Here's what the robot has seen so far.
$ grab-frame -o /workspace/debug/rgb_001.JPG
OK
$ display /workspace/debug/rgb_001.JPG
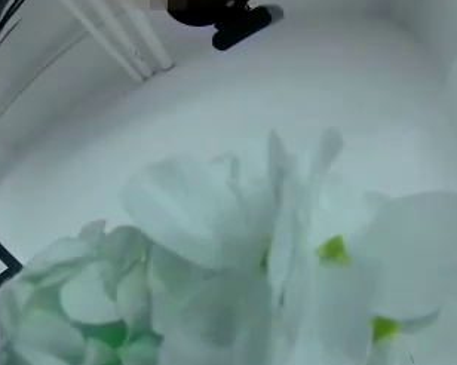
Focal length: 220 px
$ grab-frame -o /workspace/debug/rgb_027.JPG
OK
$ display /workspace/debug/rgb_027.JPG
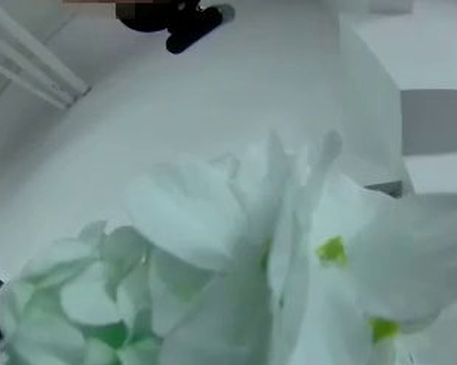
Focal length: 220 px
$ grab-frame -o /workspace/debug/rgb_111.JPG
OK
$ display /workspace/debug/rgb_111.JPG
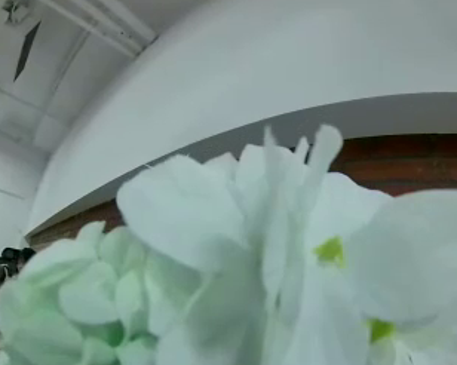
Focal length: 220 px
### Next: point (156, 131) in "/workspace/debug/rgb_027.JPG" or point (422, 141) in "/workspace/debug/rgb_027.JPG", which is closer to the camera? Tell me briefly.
Pretty sure it's point (422, 141) in "/workspace/debug/rgb_027.JPG".

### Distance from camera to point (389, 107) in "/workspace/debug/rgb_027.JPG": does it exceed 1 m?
nope

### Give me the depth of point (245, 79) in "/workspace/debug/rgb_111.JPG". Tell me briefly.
About 0.57 m from the camera.

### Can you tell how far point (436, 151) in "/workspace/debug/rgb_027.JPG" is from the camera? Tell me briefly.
0.59 m or so.

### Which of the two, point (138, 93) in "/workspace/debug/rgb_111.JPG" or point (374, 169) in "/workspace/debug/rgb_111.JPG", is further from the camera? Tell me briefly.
Point (138, 93) in "/workspace/debug/rgb_111.JPG", it's more distant.

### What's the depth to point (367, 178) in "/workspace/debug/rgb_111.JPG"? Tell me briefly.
0.40 m.

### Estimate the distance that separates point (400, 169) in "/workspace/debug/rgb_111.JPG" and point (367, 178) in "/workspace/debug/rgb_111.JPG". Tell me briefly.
Roughly 0.07 m in a straight line.

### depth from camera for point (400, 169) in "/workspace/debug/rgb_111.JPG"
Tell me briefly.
Looks like 0.37 m.

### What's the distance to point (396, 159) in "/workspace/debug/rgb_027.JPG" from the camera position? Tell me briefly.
Around 0.66 m.

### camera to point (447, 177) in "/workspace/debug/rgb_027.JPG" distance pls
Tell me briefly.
Point (447, 177) in "/workspace/debug/rgb_027.JPG" sits about 0.54 m away.

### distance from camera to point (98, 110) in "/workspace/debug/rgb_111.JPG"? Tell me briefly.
The camera is 1.76 m from point (98, 110) in "/workspace/debug/rgb_111.JPG".

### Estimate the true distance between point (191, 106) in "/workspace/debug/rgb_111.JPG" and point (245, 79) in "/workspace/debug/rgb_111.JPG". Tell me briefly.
Best guess: 0.18 m.

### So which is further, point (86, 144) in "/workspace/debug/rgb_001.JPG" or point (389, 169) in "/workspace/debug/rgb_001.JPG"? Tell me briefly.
Point (86, 144) in "/workspace/debug/rgb_001.JPG".

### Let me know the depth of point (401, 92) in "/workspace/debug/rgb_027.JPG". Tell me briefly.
It's roughly 0.57 m from the lens.

